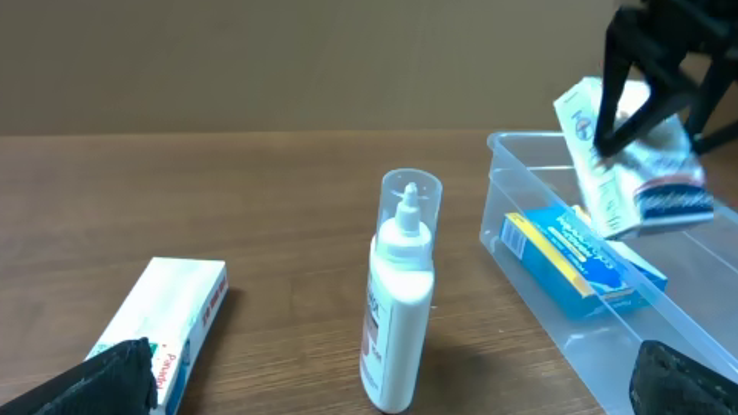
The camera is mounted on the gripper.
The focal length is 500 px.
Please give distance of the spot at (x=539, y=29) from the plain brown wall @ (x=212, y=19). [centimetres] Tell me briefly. Roughly 41.5 cm.
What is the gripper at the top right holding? A mostly white box
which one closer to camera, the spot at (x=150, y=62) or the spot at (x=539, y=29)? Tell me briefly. Going with the spot at (x=150, y=62).
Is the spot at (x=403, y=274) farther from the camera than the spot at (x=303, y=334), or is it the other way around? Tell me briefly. It would be the spot at (x=303, y=334).
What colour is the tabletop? Brown
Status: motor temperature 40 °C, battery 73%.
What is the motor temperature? The motor temperature is 40 °C.
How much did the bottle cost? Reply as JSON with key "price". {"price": "can't tell from the photo"}
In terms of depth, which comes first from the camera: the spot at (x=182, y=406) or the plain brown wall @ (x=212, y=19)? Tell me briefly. The spot at (x=182, y=406) sits closer.
